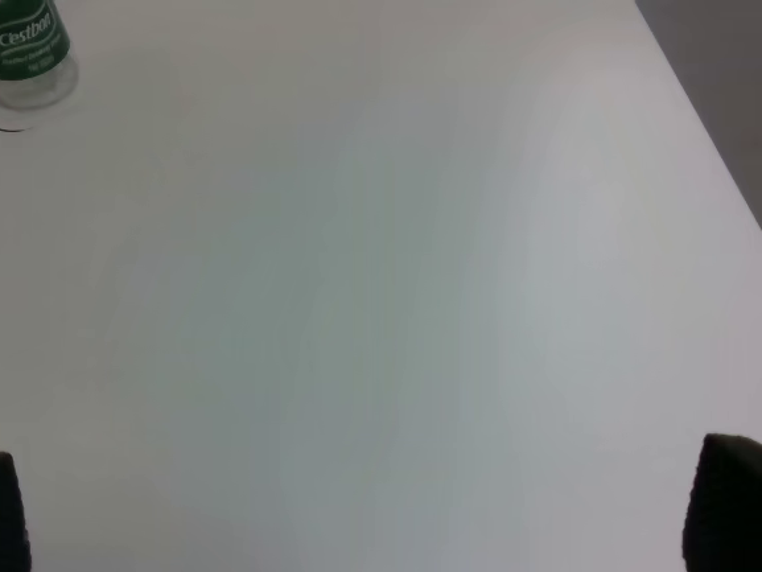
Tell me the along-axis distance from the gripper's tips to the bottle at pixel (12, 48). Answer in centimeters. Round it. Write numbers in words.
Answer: thirty-eight centimetres
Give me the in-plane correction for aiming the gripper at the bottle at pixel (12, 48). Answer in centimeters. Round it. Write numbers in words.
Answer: left: eighteen centimetres, up: four centimetres
